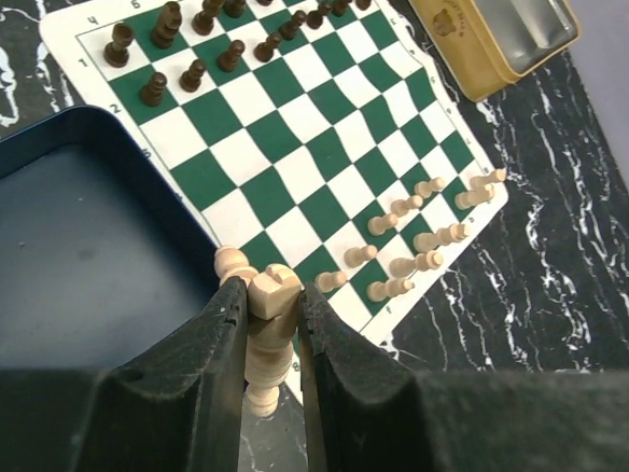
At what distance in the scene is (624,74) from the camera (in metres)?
0.66

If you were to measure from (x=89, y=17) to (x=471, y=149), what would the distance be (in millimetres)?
380

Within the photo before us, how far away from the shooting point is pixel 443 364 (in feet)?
1.36

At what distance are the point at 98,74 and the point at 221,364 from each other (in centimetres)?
28.9

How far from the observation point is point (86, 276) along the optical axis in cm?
27.5

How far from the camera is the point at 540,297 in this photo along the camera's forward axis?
512 mm

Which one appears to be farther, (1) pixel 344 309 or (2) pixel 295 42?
(2) pixel 295 42

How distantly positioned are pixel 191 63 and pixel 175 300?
7.09 inches

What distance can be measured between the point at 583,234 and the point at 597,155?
0.14m

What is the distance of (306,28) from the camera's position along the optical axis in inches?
16.58

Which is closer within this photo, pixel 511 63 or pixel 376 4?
pixel 376 4

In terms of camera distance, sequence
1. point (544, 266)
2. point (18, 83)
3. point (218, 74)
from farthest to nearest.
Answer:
point (544, 266) > point (218, 74) > point (18, 83)

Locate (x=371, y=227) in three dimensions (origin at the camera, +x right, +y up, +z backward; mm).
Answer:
(47, 7, -402)

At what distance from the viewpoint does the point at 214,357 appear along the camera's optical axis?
86mm

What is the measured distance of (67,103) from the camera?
0.29 meters

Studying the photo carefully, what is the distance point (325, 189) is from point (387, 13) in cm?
22.2

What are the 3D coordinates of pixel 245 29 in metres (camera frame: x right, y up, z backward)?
(-0.058, 0.171, -0.382)

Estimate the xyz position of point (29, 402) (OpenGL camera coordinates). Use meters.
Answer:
(-0.020, -0.012, -0.031)

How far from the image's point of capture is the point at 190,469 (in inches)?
2.57

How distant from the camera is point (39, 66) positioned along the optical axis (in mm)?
289

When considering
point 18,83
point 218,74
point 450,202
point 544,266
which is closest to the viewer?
point 18,83

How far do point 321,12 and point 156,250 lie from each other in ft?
0.86

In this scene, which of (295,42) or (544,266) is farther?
(544,266)
